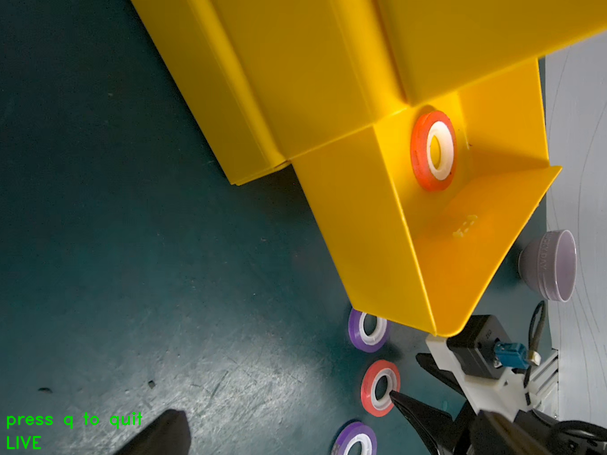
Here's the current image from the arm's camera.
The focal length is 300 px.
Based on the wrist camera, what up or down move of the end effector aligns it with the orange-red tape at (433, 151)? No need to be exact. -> 5cm up
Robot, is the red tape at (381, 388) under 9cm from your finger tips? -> nope
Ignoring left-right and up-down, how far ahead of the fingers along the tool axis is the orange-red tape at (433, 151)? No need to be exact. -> ~19cm
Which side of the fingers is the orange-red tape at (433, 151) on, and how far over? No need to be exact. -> 8cm right
